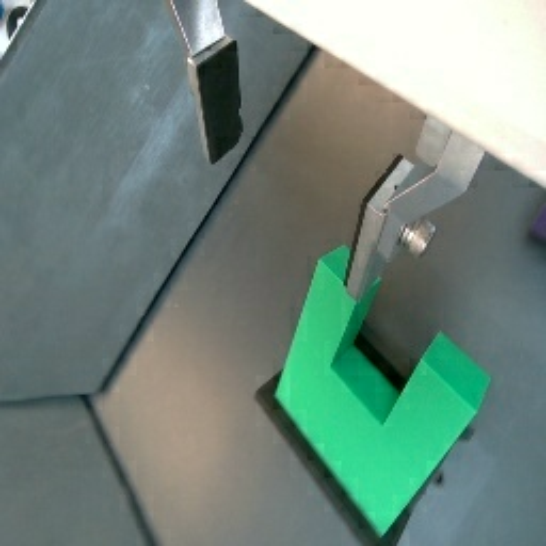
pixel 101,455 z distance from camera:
33 cm.
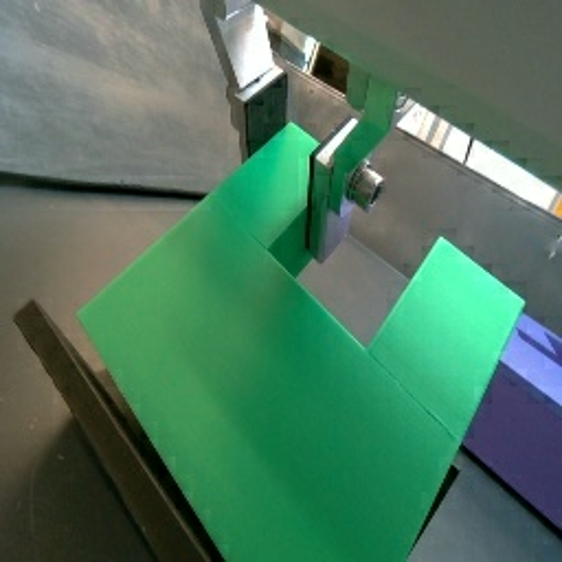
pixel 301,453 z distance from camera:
9 cm.
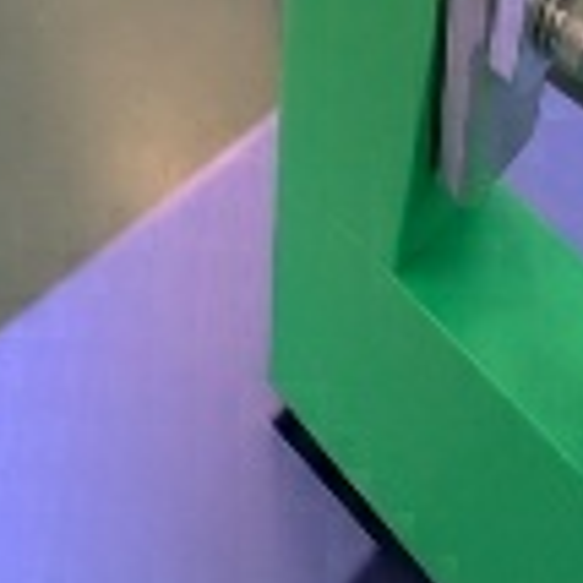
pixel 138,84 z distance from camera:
35 cm.
